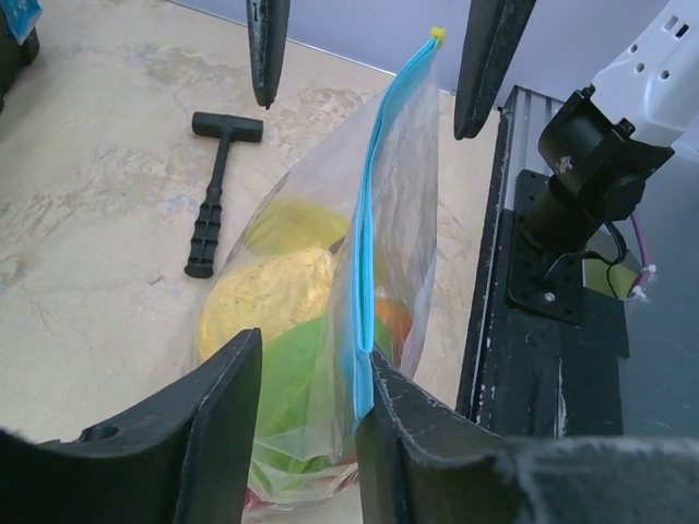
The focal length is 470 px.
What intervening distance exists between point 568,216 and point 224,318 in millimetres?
333

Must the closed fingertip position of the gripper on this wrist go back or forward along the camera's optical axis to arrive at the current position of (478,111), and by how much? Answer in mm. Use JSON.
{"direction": "back", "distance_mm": 18}

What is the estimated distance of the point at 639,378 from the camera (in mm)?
401

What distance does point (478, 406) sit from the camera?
36.1 centimetres

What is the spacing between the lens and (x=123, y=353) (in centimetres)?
33.0

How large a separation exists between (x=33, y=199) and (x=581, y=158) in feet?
1.511

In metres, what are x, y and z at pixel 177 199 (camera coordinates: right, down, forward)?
(-0.160, -0.058, 0.431)

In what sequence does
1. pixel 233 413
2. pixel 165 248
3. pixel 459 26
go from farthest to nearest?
pixel 459 26, pixel 165 248, pixel 233 413

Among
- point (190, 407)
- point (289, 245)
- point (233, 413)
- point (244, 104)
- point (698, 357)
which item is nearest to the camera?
point (190, 407)

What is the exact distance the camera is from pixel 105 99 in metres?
0.497

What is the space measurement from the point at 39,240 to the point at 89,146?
0.122 metres

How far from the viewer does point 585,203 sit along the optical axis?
39.5 cm

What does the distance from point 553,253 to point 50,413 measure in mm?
434

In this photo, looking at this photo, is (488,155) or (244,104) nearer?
(244,104)

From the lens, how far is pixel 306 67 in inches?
24.30

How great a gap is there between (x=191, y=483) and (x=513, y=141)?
0.597m

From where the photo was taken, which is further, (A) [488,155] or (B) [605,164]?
(A) [488,155]

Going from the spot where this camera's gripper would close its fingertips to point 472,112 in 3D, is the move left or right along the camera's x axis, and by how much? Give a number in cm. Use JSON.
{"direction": "right", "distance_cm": 4.7}

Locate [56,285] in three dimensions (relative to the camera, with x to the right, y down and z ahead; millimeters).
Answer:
(-227, 18, 352)

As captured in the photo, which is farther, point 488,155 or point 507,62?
point 488,155

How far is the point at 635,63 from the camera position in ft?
1.122

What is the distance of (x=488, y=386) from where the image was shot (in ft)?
1.220

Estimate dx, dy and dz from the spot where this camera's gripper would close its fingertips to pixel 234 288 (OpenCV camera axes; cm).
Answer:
(-4.4, -1.2, 8.4)

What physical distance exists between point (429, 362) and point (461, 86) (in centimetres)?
28.0

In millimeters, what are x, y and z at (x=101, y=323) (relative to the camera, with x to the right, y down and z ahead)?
(-185, 46, 340)

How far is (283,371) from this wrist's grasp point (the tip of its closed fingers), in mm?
51

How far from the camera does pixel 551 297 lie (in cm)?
43.4
